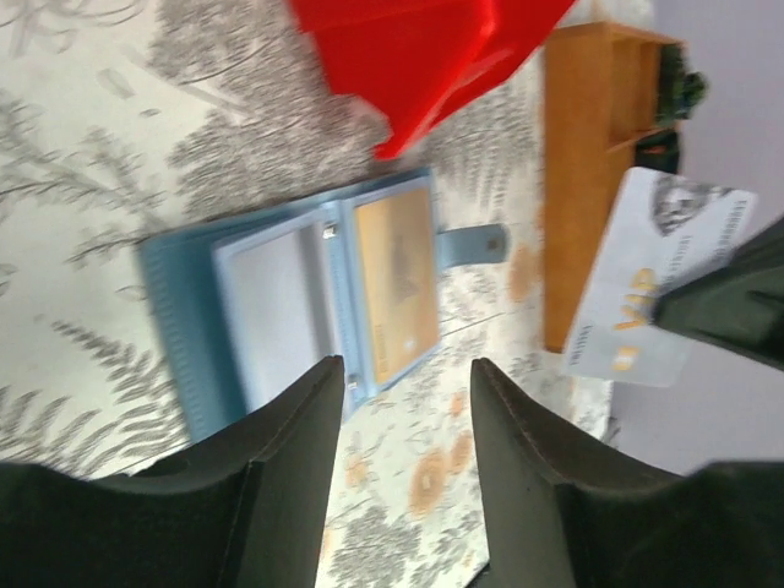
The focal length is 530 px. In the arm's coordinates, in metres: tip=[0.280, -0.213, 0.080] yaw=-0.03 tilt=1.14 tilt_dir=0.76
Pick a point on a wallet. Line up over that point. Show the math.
Wallet: at (295, 282)
Spot straight below the gripper: (269, 337)
Error right in the image ≈ 0.016 m
Error up in the image ≈ 0.018 m
Image right, in the arm's axes = (cos(yaw), sin(yaw)) = (cos(-0.03), sin(-0.03)) = (1.000, -0.030)
Image up, in the arm's axes = (-sin(yaw), cos(yaw)) = (0.030, 1.000)
Move = error right * image right + error up * image up = 0.016 * (1.000, -0.030) + 0.018 * (0.030, 1.000) = (0.017, 0.018) m
New position = tip + move = (0.280, -0.213) + (0.017, 0.018) = (0.297, -0.195) m
Distance to move = sqrt(0.017^2 + 0.018^2) = 0.025 m
Lined up already (within 0.02 m)? 0.025 >= 0.02, so no
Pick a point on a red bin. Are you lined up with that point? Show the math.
Red bin: at (414, 54)
Spot straight below the gripper: (269, 337)
Error right in the image ≈ 0.037 m
Error up in the image ≈ 0.095 m
Image right, in the arm's axes = (cos(yaw), sin(yaw)) = (cos(-0.03), sin(-0.03)) = (1.000, -0.030)
Image up, in the arm's axes = (-sin(yaw), cos(yaw)) = (0.030, 1.000)
Move = error right * image right + error up * image up = 0.037 * (1.000, -0.030) + 0.095 * (0.030, 1.000) = (0.040, 0.094) m
New position = tip + move = (0.280, -0.213) + (0.040, 0.094) = (0.320, -0.119) m
Distance to move = sqrt(0.040^2 + 0.094^2) = 0.102 m
Lined up (within 0.02 m)? 0.102 >= 0.02, so no
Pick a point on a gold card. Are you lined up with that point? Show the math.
Gold card: at (392, 219)
Spot straight below the gripper: (269, 337)
Error right in the image ≈ 0.079 m
Error up in the image ≈ 0.038 m
Image right, in the arm's axes = (cos(yaw), sin(yaw)) = (cos(-0.03), sin(-0.03)) = (1.000, -0.030)
Image up, in the arm's axes = (-sin(yaw), cos(yaw)) = (0.030, 1.000)
Move = error right * image right + error up * image up = 0.079 * (1.000, -0.030) + 0.038 * (0.030, 1.000) = (0.080, 0.036) m
New position = tip + move = (0.280, -0.213) + (0.080, 0.036) = (0.360, -0.177) m
Distance to move = sqrt(0.080^2 + 0.036^2) = 0.088 m
Lined up (within 0.02 m)? 0.088 >= 0.02, so no
